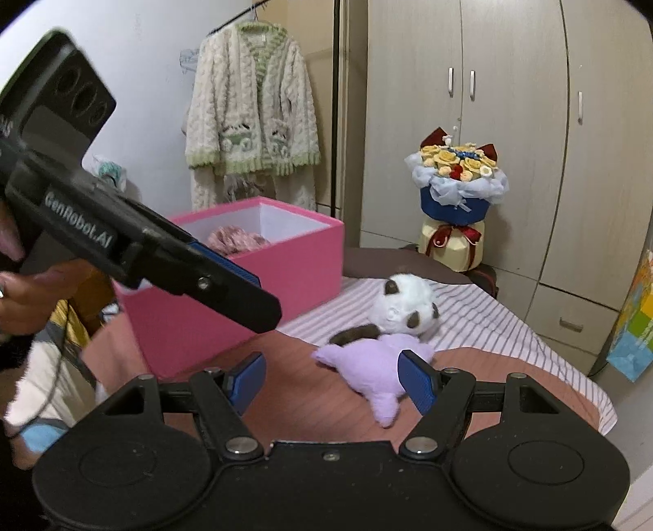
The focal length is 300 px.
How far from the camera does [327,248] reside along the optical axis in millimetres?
392

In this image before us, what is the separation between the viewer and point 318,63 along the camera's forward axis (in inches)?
42.72

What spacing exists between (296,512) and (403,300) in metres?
0.298

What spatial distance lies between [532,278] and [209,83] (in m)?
1.312

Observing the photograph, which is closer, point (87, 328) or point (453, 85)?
point (453, 85)

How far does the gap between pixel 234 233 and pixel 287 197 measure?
3.146ft

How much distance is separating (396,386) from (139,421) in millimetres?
239

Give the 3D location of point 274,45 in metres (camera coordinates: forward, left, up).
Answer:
(0.921, 0.224, 0.977)

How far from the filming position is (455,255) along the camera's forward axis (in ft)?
2.591

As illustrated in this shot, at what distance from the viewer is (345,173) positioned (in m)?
1.264

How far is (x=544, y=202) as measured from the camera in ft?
2.442

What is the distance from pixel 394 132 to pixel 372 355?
0.923m

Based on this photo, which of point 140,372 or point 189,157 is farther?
point 189,157

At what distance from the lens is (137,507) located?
0.111 feet

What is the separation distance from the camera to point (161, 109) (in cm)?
120.9

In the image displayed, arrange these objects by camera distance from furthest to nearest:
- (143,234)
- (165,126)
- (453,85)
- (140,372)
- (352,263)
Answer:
(165,126) > (453,85) > (352,263) > (140,372) > (143,234)

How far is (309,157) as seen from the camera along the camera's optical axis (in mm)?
1175

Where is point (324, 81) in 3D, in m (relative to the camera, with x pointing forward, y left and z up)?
(1.112, 0.028, 0.907)

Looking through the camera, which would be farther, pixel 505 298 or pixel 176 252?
pixel 505 298

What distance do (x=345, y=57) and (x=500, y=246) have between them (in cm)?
98.2

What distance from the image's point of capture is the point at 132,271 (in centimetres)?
8.9

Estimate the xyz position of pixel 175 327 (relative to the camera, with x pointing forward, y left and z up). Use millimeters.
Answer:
(272, 153, -37)

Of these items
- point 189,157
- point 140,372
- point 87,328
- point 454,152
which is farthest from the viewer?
point 87,328
